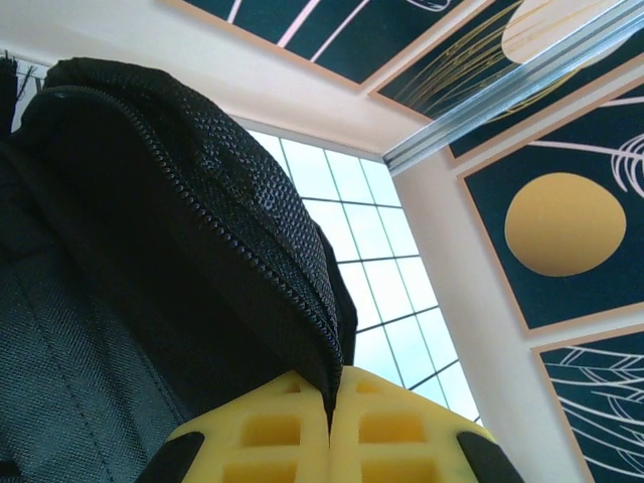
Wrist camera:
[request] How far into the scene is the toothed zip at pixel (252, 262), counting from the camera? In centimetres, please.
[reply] roughly 7.5cm
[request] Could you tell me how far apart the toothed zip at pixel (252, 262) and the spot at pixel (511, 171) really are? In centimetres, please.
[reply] roughly 75.6cm
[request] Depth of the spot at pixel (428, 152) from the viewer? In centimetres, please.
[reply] roughly 81.5cm
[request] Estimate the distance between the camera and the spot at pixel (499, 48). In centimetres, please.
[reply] roughly 61.0cm
